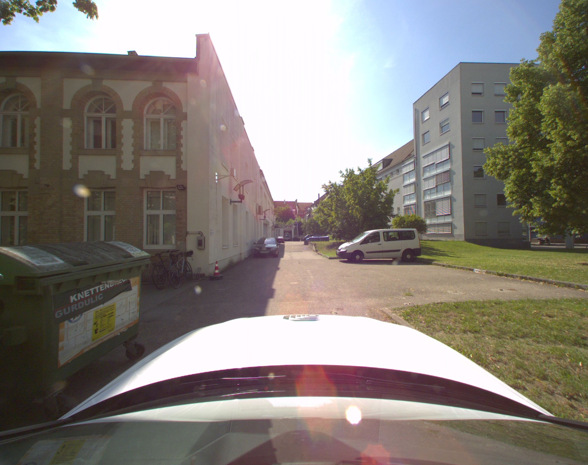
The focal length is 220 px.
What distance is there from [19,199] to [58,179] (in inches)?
98.4

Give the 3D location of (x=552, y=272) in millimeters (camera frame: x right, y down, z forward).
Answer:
(8960, 1425, 7737)

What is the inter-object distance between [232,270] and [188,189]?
375cm

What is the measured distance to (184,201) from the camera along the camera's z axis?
26.5 feet

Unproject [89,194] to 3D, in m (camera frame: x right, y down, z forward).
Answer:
(-7.80, -1.34, 8.22)

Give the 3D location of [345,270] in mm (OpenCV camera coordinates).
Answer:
(1989, 1642, 9196)

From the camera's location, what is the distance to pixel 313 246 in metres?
23.1

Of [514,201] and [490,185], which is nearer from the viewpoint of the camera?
[514,201]

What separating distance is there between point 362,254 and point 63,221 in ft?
43.3

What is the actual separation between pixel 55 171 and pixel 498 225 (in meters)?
34.6

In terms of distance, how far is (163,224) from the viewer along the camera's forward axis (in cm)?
829

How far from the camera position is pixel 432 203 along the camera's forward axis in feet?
94.0

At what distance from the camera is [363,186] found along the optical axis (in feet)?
69.3

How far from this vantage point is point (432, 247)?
18149 millimetres

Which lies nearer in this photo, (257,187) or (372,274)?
(372,274)

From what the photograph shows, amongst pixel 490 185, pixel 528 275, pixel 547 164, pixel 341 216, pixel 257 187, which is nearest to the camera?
pixel 528 275

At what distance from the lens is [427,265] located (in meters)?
10.7

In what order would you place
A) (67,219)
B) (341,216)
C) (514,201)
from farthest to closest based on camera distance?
(341,216)
(514,201)
(67,219)

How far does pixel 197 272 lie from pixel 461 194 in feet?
91.4

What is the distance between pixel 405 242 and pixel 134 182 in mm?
13280

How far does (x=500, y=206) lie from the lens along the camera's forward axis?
24307 millimetres

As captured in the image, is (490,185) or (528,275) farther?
(490,185)

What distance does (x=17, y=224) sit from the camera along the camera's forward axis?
8.69 metres
